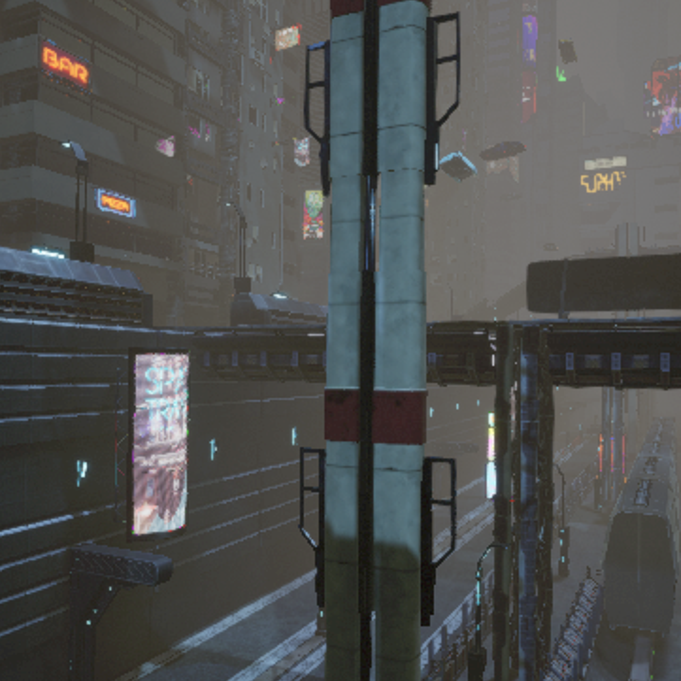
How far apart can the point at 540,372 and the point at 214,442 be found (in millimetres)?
13906

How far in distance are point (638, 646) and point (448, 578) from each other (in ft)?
32.4

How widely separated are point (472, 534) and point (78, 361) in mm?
26367

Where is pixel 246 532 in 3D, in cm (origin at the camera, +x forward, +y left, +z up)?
(2721, 395, -853)

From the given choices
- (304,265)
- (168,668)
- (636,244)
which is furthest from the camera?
(636,244)

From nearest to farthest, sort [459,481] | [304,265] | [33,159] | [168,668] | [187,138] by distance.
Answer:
[168,668], [33,159], [187,138], [459,481], [304,265]

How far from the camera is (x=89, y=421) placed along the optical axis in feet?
68.3

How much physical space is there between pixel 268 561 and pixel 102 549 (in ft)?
35.2

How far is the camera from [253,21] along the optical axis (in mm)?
48606

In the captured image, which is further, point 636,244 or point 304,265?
point 636,244

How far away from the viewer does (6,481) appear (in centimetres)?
1875

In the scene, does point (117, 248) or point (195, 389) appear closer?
point (195, 389)

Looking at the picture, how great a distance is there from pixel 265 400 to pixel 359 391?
16463mm

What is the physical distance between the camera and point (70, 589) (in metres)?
20.0

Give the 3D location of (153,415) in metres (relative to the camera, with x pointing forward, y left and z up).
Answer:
(23.00, 6.54, -2.79)

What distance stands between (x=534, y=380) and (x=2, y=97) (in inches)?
1145

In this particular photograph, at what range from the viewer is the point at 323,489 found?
13283 millimetres

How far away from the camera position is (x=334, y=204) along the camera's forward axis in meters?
13.1

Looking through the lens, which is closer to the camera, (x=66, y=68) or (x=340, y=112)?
(x=340, y=112)

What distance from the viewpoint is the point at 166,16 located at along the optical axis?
122 feet

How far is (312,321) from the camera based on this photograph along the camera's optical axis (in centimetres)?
3279

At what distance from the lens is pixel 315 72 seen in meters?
55.7

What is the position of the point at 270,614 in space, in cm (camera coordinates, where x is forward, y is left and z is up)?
(2632, 283, -1182)
